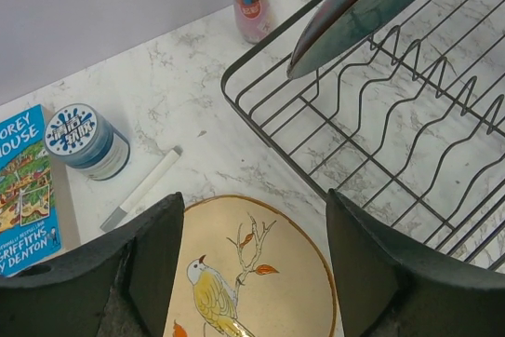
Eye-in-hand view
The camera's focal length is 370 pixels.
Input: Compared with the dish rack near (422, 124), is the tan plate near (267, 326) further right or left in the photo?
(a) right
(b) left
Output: (b) left
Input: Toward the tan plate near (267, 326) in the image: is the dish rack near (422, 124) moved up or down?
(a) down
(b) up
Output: (a) down
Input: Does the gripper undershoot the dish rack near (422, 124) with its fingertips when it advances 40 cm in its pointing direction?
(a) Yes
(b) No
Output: (b) No
